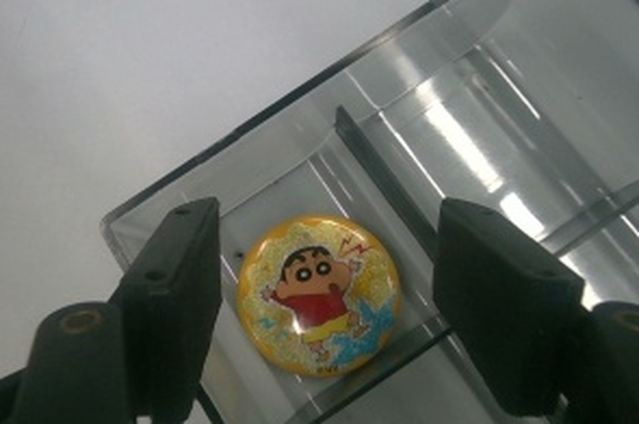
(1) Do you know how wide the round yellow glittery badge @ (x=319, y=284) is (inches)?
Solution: 1.7 in
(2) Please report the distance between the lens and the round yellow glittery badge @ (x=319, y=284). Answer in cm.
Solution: 12.5 cm
